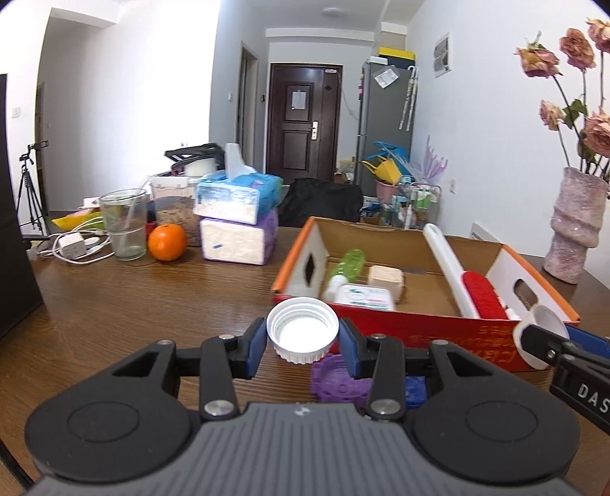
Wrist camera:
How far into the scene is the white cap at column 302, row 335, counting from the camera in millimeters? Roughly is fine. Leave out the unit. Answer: 140
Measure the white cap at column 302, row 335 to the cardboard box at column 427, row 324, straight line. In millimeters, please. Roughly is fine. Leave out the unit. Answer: 126
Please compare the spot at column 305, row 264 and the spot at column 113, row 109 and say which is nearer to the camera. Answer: spot at column 305, row 264
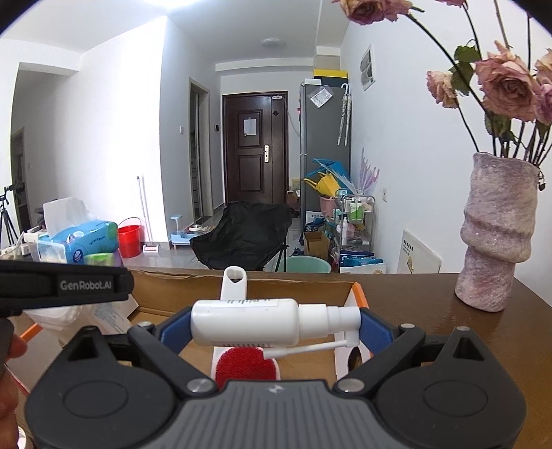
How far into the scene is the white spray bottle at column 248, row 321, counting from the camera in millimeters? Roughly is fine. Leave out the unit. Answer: 111
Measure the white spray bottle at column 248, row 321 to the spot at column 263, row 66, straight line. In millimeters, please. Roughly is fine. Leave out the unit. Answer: 4615
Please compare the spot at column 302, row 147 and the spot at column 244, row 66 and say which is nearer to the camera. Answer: spot at column 302, row 147
